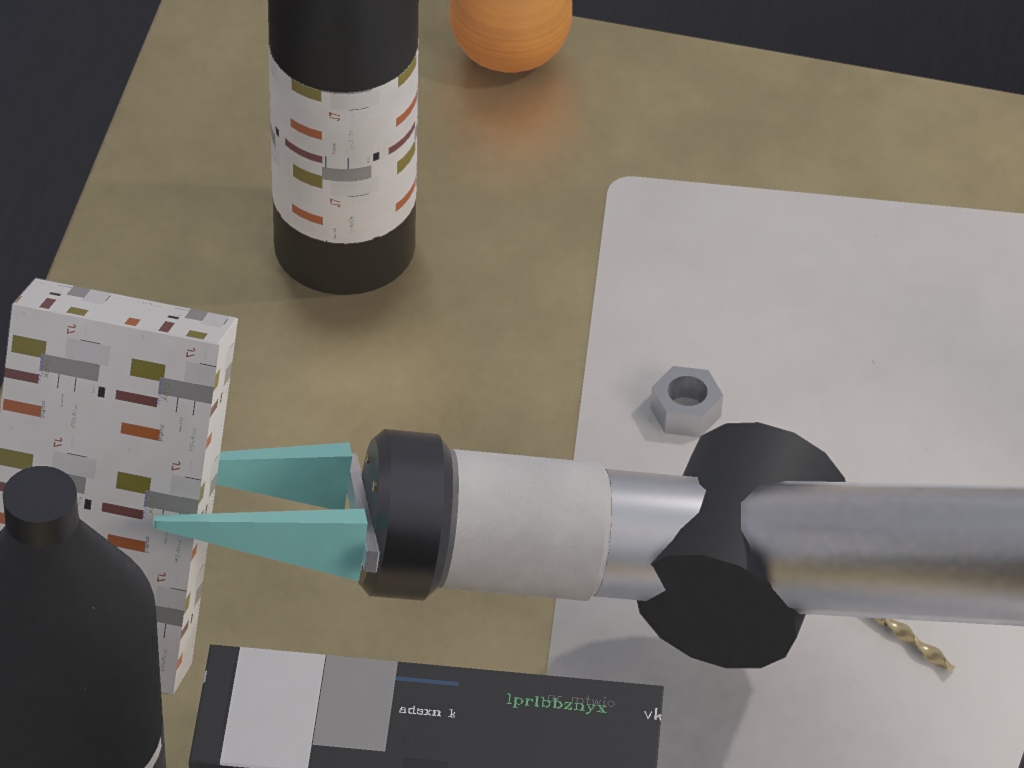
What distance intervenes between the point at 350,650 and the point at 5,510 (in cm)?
37.6

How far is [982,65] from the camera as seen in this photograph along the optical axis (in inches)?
129.09

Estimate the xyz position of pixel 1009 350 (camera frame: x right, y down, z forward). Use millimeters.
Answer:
(262, -18, 2108)

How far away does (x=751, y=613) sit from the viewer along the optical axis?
1860 mm

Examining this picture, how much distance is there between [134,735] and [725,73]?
688mm

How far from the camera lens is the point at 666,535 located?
185.9 cm

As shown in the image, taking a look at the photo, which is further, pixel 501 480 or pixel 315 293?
pixel 315 293

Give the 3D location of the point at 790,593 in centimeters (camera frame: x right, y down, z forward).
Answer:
(12.8, 9.6, 183.5)

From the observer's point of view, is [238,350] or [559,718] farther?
[238,350]

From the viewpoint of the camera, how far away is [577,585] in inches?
73.30

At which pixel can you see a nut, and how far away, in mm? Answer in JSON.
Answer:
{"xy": [687, 388], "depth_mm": 2074}

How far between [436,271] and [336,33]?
19.7cm

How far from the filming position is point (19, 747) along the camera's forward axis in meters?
1.683

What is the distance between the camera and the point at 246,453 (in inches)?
74.41

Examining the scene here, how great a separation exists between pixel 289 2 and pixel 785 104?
1.173 feet

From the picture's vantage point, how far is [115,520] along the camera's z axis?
6.002 feet

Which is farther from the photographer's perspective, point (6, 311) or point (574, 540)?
point (6, 311)

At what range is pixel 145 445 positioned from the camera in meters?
1.815
